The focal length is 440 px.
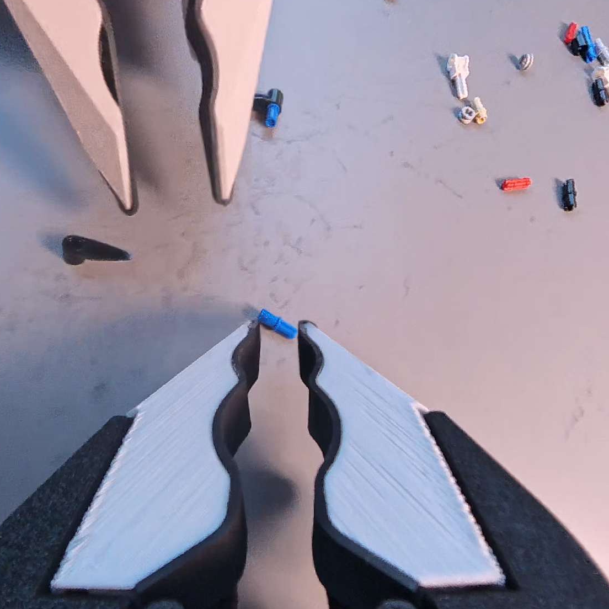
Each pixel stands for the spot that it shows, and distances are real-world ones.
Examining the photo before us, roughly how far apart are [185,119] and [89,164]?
4.5 centimetres

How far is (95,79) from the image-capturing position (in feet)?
0.432

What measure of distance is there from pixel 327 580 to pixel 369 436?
2.8 centimetres

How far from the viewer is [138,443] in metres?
0.083

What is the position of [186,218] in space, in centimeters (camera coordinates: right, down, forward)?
(-4.7, -3.1, 18.0)

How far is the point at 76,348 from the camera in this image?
5.76 inches

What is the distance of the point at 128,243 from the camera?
169mm

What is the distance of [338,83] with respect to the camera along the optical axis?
234 millimetres

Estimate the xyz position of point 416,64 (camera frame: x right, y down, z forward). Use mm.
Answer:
(56, -119, 256)

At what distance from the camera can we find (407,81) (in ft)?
0.815

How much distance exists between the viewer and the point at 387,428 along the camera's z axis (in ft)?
0.295

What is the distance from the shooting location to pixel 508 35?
288 millimetres

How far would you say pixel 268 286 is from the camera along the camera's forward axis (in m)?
0.177

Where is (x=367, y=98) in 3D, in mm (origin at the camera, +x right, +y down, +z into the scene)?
(29, -96, 235)
